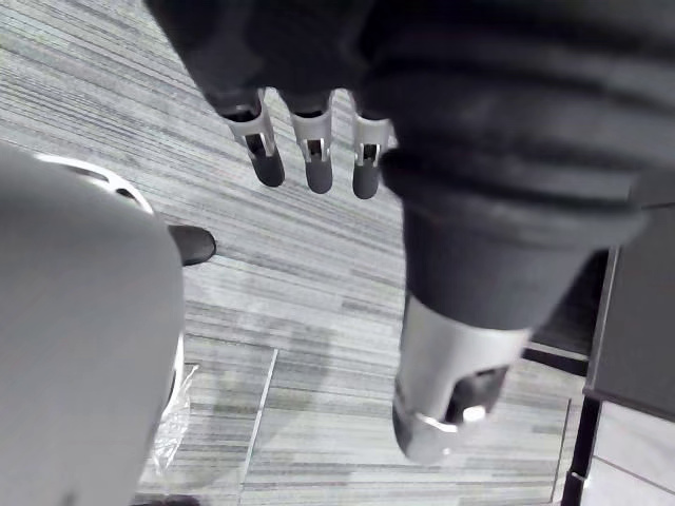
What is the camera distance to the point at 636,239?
0.563 m

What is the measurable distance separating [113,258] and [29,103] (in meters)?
0.514

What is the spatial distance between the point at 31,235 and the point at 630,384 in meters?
0.722

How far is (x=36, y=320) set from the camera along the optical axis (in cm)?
6.7

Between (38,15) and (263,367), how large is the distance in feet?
1.911

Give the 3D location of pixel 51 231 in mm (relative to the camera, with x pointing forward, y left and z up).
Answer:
(74, 68, 7)

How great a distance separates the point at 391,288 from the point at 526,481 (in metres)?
0.657

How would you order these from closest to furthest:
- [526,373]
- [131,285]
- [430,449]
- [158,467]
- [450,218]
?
[450,218], [430,449], [131,285], [158,467], [526,373]

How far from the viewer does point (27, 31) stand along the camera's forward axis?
405mm

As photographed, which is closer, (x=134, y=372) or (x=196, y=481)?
(x=134, y=372)

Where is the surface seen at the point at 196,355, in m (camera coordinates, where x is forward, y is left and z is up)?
(0.500, 0.232, -0.146)

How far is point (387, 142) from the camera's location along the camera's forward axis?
14.8 centimetres

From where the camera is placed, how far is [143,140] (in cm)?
46.0

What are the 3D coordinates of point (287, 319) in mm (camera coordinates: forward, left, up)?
(557, 101, -101)

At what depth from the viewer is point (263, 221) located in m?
0.537

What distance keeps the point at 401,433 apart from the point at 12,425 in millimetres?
80

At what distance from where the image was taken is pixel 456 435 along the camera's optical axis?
65 mm

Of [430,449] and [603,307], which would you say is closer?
[430,449]

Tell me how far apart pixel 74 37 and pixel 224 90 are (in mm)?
540

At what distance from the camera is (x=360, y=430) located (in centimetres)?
62.1

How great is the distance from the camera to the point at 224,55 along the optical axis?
0.231ft

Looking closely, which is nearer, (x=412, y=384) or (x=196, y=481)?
(x=412, y=384)

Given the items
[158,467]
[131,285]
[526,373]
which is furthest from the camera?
[526,373]
